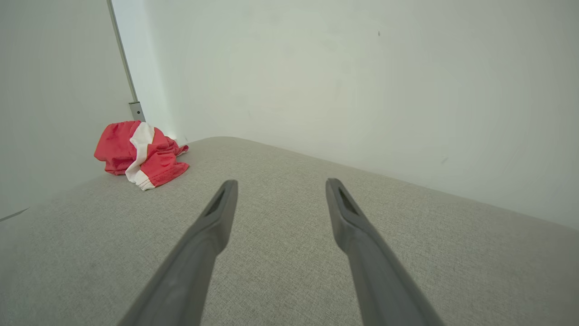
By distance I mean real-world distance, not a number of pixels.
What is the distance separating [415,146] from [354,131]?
14.7cm

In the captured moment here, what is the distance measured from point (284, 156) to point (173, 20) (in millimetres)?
793

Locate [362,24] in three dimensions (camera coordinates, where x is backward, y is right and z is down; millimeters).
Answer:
(-473, 158, -340)

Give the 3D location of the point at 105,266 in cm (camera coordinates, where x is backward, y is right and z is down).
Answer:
(-24.0, -20.7, 9.8)

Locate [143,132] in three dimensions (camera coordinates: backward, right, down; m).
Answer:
(-0.442, -0.296, -0.096)

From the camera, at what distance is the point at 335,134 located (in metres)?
0.600

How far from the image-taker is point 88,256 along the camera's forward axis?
255 mm

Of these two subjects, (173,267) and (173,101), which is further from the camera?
(173,101)

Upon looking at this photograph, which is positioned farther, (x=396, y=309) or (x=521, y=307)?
(x=521, y=307)

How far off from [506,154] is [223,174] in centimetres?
53.2

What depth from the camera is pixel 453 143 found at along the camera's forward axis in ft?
1.478

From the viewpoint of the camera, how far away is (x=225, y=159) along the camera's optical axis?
0.451 meters

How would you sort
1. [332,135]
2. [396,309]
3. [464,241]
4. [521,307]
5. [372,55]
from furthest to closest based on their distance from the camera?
1. [332,135]
2. [372,55]
3. [464,241]
4. [521,307]
5. [396,309]

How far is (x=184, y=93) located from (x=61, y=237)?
0.813m

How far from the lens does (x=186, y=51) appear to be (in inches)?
33.07

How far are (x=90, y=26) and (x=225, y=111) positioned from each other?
0.592m

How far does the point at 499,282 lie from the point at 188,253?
26.9 cm

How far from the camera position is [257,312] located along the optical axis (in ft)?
0.611

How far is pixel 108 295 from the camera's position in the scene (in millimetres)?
212

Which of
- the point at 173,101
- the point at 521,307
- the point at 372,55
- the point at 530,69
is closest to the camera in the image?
the point at 521,307

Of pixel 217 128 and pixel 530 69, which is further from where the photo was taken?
pixel 217 128

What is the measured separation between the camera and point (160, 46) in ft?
3.037

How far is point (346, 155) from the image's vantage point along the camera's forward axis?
1.980 feet
